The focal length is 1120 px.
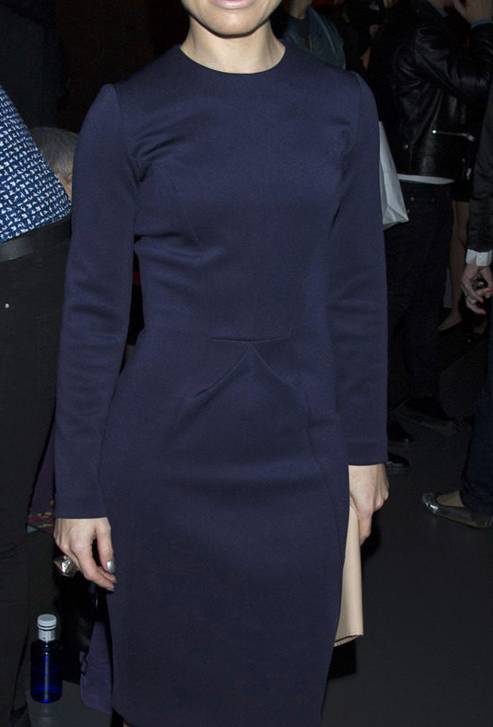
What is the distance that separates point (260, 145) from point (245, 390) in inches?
12.9

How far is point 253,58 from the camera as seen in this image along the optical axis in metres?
1.53

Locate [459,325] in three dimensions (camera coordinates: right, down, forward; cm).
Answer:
(113, -20, 592)

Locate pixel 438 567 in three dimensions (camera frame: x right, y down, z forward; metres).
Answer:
(0.58, 0.61, 3.31)

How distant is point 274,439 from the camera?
156 centimetres

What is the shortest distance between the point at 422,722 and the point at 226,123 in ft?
5.30

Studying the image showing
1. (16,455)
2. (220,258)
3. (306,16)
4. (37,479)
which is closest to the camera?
(220,258)

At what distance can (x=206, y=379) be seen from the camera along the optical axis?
5.03 feet

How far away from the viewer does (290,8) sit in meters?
3.80

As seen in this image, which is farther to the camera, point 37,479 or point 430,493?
point 430,493

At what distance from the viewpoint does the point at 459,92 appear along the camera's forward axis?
392 cm

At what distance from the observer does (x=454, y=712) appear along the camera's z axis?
8.46 feet

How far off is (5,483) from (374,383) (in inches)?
29.0

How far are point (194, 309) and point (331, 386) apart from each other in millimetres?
244

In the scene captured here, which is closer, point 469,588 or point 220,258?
point 220,258

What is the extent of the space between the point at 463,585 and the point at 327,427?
1762 millimetres

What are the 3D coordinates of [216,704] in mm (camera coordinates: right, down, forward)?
(-46, 509, 1644)

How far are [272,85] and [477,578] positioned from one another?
2096mm

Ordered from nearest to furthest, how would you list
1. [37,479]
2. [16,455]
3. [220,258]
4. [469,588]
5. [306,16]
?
[220,258], [16,455], [37,479], [469,588], [306,16]

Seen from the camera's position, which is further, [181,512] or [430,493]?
[430,493]

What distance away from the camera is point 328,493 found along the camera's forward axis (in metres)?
1.61

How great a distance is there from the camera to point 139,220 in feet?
5.05

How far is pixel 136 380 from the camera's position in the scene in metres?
1.57
